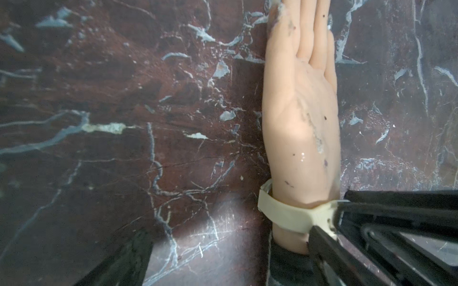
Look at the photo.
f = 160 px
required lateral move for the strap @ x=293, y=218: Right
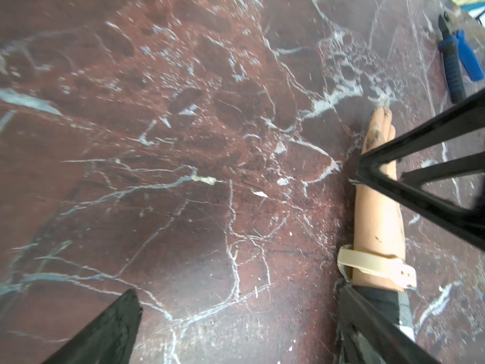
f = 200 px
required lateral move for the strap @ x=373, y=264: Right
